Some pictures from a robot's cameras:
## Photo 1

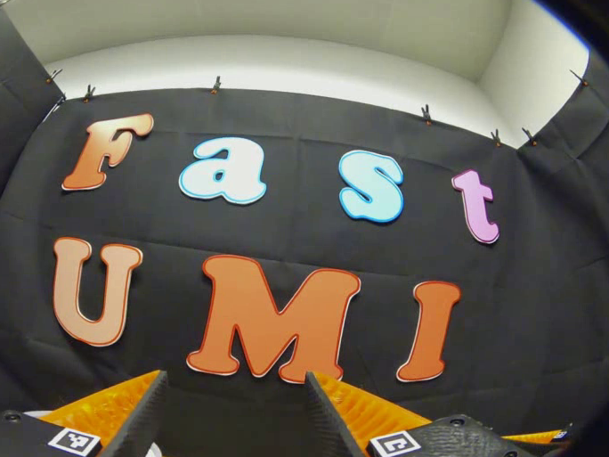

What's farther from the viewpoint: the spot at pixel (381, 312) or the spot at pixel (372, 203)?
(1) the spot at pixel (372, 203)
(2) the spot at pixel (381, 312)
(1)
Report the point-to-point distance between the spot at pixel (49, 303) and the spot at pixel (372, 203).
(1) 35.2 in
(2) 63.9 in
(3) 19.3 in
(1)
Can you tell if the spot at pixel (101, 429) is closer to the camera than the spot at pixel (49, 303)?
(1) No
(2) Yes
(2)
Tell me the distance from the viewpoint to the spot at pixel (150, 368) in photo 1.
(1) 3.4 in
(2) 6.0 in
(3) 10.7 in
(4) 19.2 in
(4)
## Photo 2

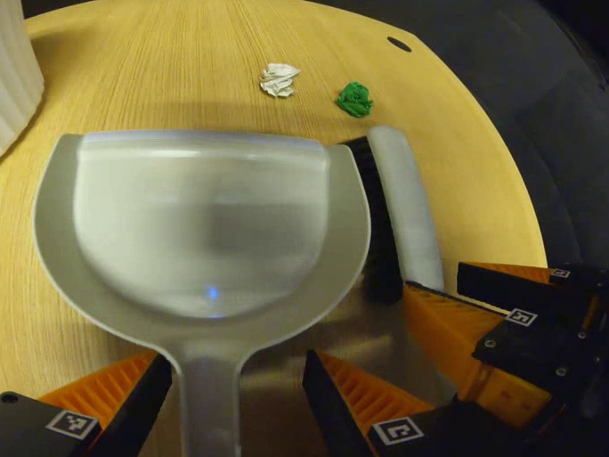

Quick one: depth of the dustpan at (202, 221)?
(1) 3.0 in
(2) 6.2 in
(2)
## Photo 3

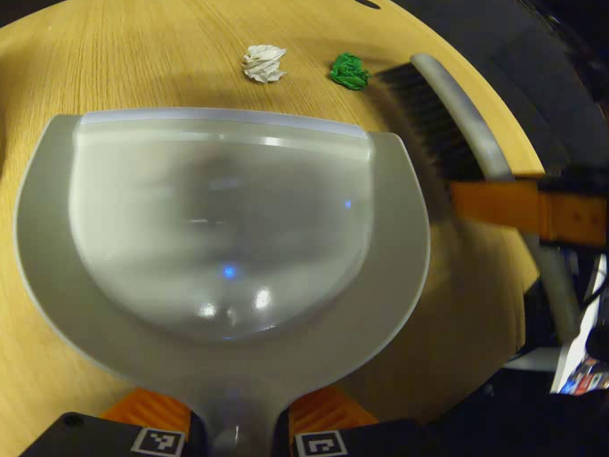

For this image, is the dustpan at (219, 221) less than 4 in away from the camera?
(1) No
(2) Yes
(1)
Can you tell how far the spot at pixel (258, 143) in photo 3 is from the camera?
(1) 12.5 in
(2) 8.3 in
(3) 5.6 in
(3)
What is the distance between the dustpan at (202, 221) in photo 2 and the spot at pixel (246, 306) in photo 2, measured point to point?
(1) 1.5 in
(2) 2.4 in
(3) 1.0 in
(2)
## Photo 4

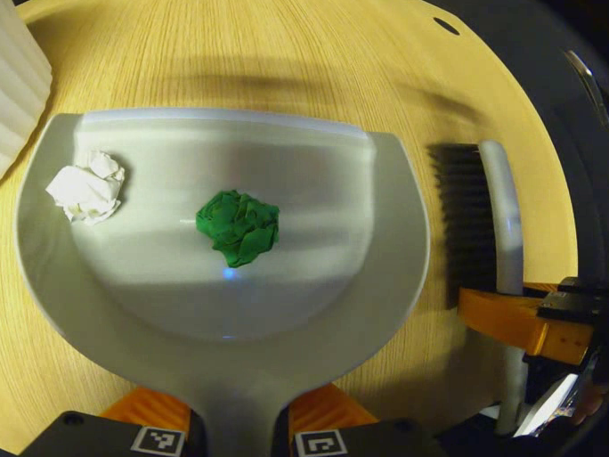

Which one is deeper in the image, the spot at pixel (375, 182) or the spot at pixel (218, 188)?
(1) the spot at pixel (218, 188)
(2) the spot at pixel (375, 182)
(2)
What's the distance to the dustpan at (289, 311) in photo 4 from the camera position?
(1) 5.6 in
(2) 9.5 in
(1)
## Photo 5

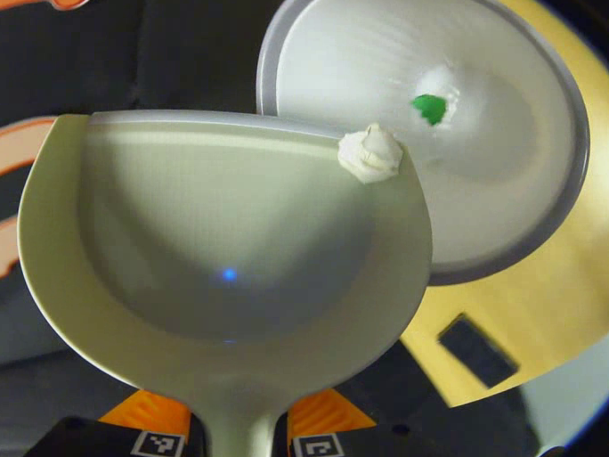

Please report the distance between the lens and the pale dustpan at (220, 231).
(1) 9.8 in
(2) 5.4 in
(2)
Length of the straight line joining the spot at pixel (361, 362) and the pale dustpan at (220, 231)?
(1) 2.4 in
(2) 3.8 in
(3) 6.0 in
(2)
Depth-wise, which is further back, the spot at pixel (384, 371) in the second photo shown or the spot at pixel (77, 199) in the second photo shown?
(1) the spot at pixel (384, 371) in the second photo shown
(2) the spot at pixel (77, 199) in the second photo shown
(1)
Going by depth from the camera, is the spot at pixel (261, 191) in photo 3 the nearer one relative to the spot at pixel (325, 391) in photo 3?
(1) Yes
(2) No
(2)
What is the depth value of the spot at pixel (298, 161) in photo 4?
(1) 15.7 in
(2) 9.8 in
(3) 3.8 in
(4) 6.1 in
(4)
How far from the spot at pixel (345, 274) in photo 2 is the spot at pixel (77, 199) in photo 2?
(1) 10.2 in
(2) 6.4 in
(2)
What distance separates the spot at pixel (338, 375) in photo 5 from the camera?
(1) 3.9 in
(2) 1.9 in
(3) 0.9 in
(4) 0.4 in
(1)
